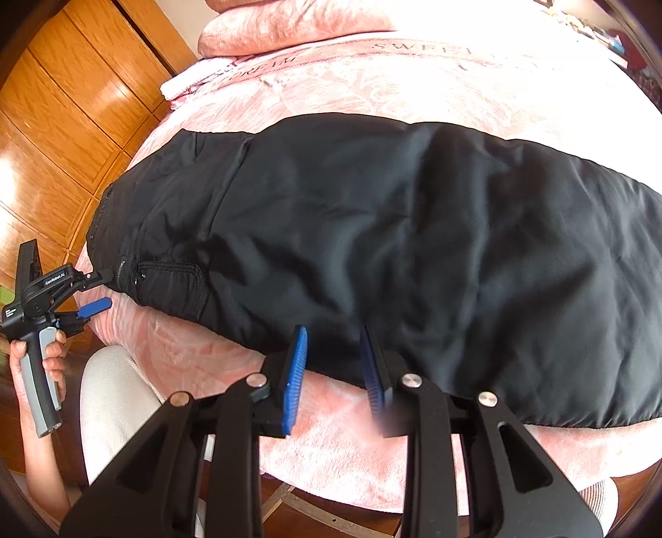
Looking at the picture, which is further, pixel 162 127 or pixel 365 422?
pixel 162 127

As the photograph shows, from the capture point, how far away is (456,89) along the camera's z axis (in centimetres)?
21.8

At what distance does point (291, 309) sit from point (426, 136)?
0.159 m

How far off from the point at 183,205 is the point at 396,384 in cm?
22.6

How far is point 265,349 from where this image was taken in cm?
15.2

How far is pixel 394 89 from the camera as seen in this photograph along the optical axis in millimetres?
243

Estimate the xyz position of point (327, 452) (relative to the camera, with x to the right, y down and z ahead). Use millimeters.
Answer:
(-3, 106, 122)

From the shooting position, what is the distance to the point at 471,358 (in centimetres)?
11.0

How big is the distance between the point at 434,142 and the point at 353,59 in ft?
0.980

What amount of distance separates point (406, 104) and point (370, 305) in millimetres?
228

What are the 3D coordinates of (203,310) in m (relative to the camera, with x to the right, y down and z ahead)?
(-0.095, 0.028, 0.170)

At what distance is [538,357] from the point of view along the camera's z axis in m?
0.093

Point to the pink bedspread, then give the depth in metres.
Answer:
(331, 435), 0.127 metres

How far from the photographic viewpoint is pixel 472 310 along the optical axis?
0.388 ft

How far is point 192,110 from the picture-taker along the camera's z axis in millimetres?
461

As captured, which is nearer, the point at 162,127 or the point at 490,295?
the point at 490,295

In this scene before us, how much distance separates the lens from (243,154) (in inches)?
7.64

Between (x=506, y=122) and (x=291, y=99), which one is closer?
(x=506, y=122)
